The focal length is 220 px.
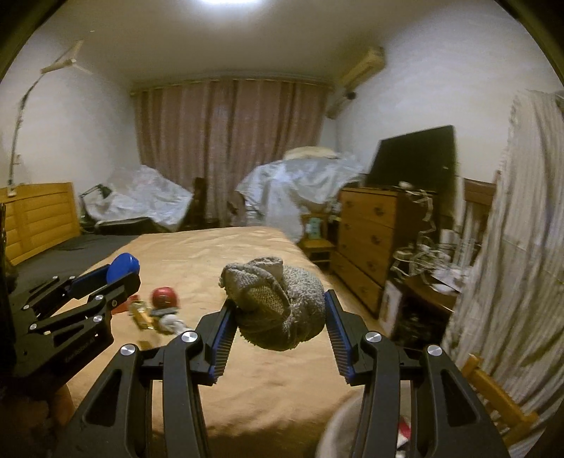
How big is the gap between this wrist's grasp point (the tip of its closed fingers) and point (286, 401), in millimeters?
280

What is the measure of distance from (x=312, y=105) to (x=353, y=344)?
323.8 cm

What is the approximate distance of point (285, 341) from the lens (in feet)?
0.327

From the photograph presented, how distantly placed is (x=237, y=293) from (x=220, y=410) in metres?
0.311

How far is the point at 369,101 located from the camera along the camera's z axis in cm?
185.7

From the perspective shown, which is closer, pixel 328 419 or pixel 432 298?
pixel 328 419

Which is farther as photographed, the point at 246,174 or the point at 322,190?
the point at 246,174

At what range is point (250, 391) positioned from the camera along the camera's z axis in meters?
0.304

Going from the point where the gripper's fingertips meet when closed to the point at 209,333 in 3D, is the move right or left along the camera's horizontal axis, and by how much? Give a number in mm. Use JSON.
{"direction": "left", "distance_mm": 30}

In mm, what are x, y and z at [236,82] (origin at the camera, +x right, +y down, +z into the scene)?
(-602, -2138, 2354)

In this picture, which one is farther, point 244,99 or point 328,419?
point 244,99

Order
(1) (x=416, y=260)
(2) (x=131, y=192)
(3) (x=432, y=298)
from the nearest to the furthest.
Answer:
(3) (x=432, y=298) → (1) (x=416, y=260) → (2) (x=131, y=192)

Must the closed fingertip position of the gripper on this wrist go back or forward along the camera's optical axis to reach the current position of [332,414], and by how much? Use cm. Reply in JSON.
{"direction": "forward", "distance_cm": 12.3}

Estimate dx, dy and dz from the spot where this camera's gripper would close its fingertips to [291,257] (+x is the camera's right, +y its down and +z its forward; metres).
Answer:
(0.046, 0.046, 0.839)

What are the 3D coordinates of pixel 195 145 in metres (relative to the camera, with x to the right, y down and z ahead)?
(-1.110, -1.214, 2.469)

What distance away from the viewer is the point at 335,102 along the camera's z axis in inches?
98.28

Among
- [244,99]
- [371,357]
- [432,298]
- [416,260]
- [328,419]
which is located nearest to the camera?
[371,357]

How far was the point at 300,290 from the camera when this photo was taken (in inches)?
4.37

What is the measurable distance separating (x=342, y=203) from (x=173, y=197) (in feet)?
6.103

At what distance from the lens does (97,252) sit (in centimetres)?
101.3

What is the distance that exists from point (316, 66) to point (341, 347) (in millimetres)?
3196

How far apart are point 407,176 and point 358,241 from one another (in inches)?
24.46

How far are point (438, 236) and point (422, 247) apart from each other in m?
0.180

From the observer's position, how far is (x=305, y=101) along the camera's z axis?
2595mm

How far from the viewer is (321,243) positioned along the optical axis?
2.116m

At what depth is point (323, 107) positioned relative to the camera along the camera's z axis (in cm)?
267.2

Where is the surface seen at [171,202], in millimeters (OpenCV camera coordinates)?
(-1235, -410, 2216)
